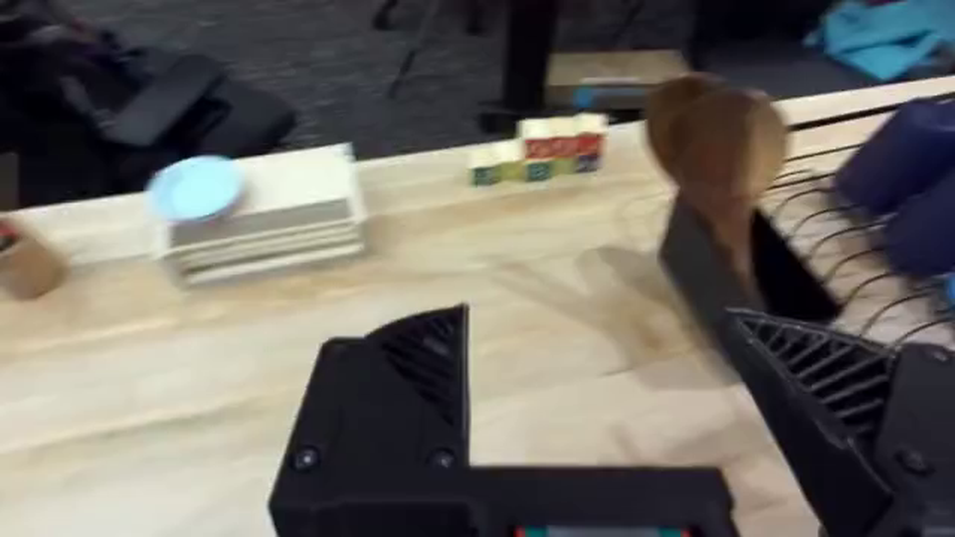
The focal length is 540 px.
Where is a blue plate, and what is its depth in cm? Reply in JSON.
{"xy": [196, 185], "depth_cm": 50.5}
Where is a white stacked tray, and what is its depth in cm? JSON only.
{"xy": [270, 224], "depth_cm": 51.8}
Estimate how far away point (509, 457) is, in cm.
44.0
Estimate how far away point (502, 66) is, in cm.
227.4
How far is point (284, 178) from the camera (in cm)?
53.8
